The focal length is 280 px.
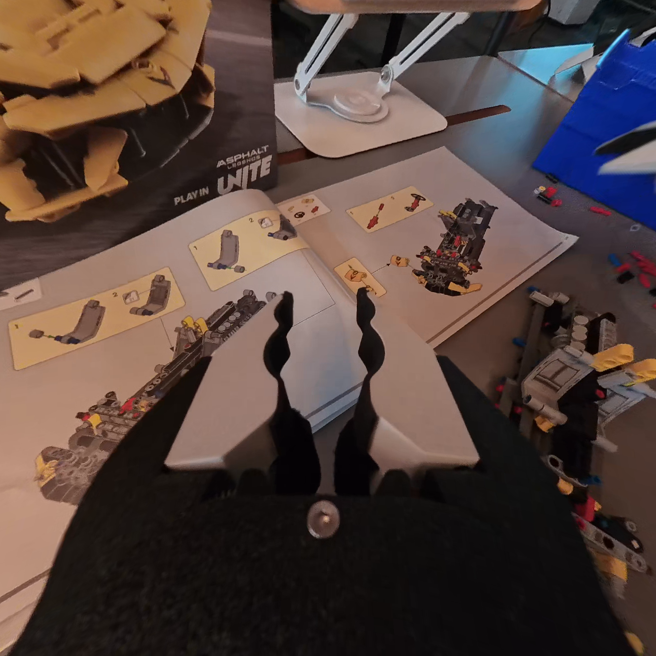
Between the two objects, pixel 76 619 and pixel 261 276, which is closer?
pixel 76 619

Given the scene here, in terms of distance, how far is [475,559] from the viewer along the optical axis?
0.045 meters

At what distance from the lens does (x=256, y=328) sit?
108 mm

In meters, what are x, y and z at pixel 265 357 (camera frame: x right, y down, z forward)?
(-0.021, 0.010, 0.094)

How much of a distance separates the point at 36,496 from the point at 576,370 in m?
0.317

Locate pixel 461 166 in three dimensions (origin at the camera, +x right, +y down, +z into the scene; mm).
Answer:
(164, -198, 338)

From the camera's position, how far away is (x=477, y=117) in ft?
1.348

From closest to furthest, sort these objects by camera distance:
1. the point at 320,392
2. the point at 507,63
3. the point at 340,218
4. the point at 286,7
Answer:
the point at 320,392 < the point at 340,218 < the point at 507,63 < the point at 286,7

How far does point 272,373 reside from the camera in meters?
0.087

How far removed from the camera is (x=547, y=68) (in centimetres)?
55.4

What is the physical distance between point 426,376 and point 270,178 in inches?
9.89

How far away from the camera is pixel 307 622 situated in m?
0.039

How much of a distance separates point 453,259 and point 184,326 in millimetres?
238

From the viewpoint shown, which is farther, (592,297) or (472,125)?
(472,125)

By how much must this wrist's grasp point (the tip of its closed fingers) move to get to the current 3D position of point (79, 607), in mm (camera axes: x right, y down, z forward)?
(-38, 57, -110)

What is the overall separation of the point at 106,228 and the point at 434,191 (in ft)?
1.017

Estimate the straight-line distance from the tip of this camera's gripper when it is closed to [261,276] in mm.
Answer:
74

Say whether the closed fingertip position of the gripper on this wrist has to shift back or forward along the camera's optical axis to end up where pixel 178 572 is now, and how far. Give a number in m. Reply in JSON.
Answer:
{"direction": "back", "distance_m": 0.109}

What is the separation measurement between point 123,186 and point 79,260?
0.217 ft

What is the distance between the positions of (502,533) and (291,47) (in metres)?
2.734

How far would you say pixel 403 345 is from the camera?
100 millimetres

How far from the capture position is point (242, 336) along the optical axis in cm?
10.5

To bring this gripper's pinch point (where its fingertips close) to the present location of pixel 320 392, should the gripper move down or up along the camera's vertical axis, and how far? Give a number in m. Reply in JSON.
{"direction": "down", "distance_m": 0.055}

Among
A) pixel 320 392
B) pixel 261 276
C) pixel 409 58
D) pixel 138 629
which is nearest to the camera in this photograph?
pixel 138 629

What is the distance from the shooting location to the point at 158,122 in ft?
0.575

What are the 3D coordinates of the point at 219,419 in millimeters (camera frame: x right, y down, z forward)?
(-29, 24, 73)
